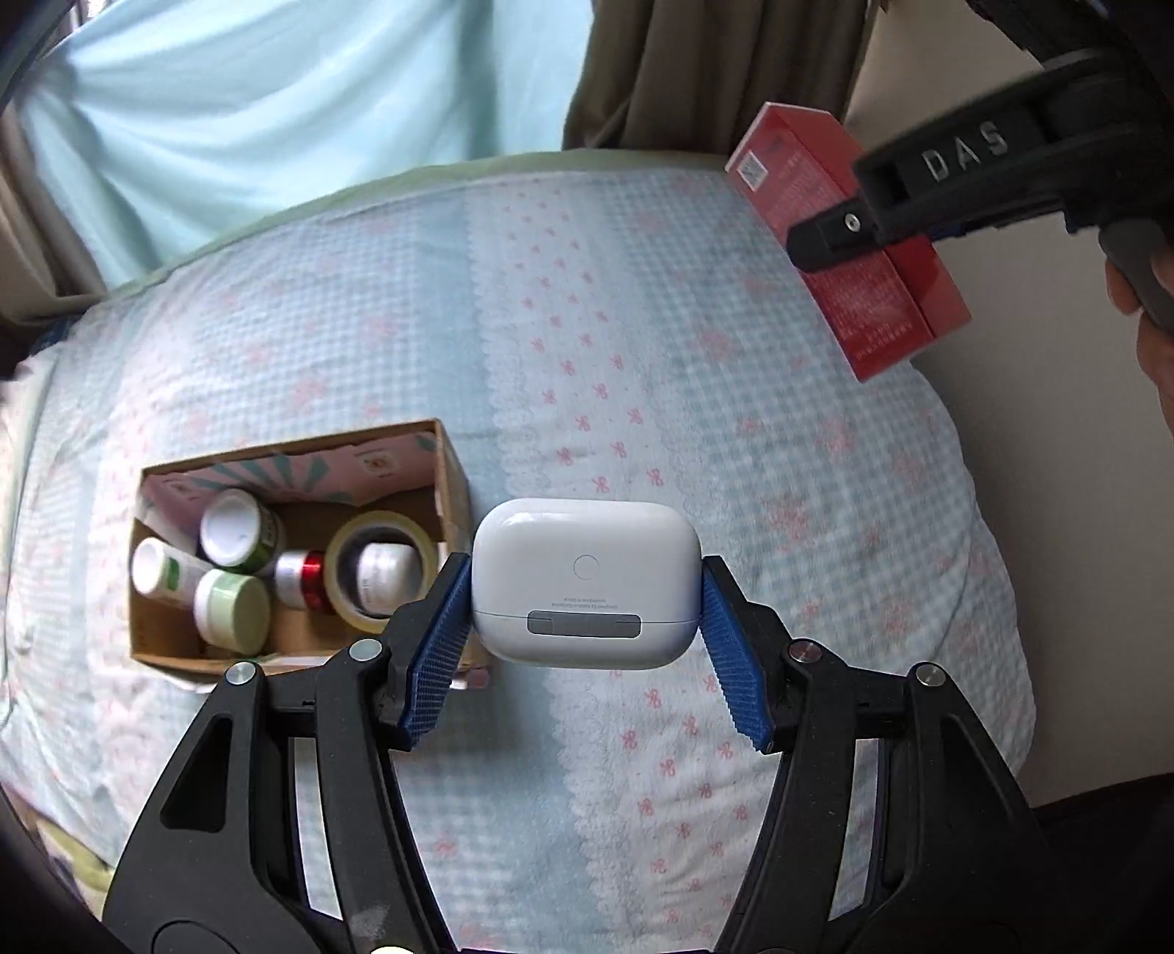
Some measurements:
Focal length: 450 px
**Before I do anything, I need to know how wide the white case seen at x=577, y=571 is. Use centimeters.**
5.7 centimeters

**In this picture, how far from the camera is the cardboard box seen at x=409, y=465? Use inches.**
13.0 inches

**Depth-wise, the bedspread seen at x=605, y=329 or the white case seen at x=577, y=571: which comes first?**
The white case

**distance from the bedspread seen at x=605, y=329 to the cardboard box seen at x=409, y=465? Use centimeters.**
23.6 centimeters

